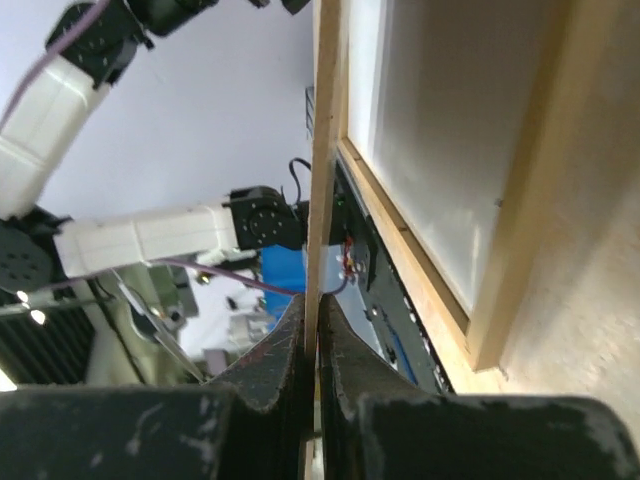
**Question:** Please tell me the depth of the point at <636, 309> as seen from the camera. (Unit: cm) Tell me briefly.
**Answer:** The point at <636, 309> sits about 15.0 cm away.

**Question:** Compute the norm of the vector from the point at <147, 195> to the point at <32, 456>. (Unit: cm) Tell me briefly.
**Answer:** They're about 86.2 cm apart.

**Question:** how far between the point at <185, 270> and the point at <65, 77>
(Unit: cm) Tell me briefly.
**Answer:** My estimate is 59.2 cm.

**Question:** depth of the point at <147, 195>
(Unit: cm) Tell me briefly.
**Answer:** The point at <147, 195> sits about 82.9 cm away.

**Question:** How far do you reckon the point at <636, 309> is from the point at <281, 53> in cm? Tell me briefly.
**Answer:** The distance is about 67.0 cm.

